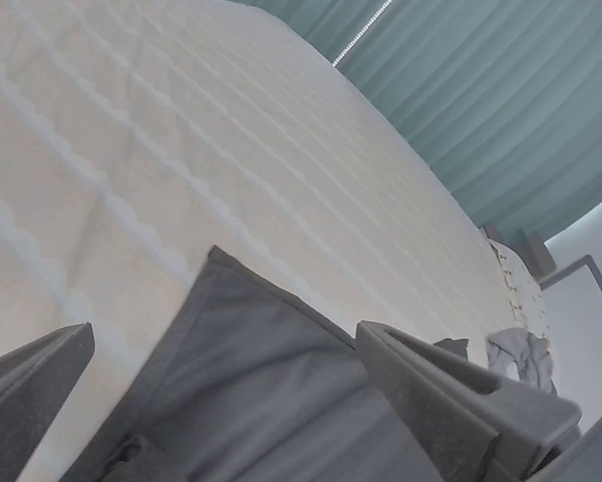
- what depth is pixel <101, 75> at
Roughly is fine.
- 0.23 meters
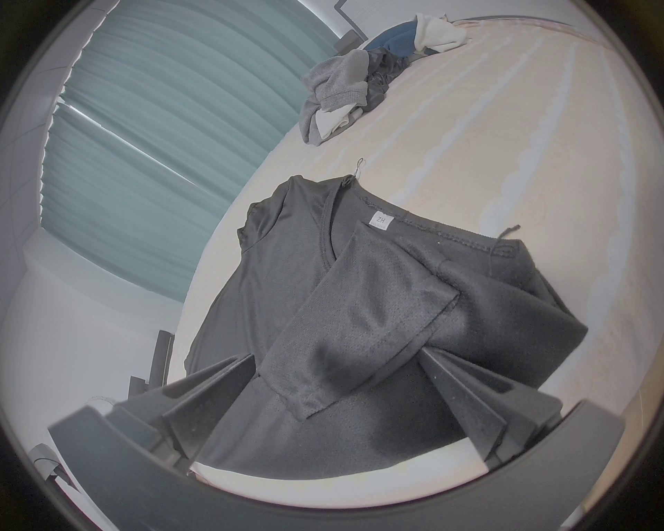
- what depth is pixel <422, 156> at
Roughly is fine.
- 0.14 meters
